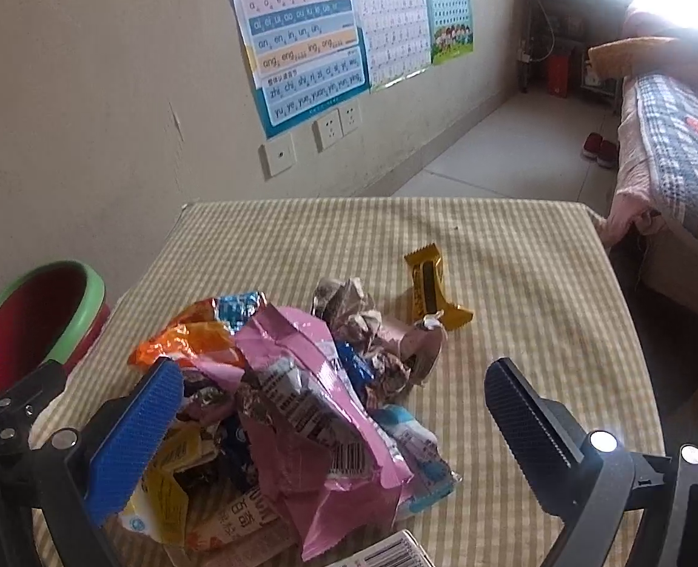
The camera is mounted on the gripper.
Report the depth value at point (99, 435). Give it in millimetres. 68 millimetres
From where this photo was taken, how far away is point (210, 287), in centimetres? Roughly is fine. 38 centimetres
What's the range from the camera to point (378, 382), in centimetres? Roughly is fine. 24 centimetres
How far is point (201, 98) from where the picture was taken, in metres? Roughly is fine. 0.63 metres
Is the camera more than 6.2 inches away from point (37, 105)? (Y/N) Y
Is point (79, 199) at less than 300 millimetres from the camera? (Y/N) N
